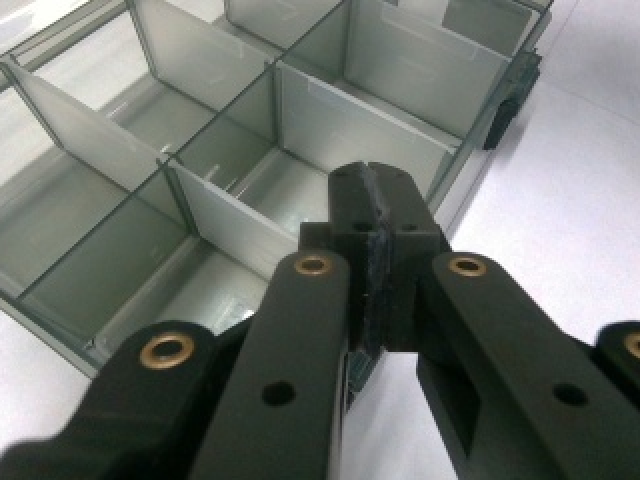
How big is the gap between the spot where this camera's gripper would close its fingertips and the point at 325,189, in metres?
0.060

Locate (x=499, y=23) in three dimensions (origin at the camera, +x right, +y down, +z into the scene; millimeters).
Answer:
(76, -92, 179)

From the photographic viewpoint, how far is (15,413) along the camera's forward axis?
12.5cm

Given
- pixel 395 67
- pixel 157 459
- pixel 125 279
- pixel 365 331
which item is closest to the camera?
pixel 157 459

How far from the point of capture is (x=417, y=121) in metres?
0.184

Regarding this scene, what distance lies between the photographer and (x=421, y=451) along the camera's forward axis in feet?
0.405

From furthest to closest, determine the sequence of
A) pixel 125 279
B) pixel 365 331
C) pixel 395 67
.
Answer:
pixel 395 67 → pixel 125 279 → pixel 365 331

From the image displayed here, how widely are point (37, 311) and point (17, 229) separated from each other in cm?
6.7

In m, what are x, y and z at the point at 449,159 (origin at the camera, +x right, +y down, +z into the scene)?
(0.036, -0.023, 0.121)

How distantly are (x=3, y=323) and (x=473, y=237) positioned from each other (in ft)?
0.521

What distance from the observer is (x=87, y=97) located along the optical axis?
0.593 feet

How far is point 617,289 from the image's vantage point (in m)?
0.150

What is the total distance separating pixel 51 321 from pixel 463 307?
0.099 meters

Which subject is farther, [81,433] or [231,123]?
[231,123]

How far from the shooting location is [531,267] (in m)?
0.153

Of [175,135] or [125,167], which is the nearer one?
[125,167]

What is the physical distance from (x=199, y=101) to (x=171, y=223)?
0.070m

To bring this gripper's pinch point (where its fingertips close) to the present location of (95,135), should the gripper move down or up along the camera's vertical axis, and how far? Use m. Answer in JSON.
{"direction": "up", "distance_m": 0.027}

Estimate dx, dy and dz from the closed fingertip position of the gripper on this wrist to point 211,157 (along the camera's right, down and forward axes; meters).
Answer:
(-0.042, -0.021, 0.028)

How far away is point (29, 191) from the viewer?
6.27 inches

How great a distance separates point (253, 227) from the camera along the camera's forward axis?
0.114 m

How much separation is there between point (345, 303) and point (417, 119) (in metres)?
0.140

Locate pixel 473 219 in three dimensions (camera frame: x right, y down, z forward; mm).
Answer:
(58, -8, 162)

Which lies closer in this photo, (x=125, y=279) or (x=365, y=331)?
(x=365, y=331)

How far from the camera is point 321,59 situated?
16.3 cm

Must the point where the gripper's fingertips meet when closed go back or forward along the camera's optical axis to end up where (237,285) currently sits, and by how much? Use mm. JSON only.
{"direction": "forward", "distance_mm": 37}

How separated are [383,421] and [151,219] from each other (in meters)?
0.089
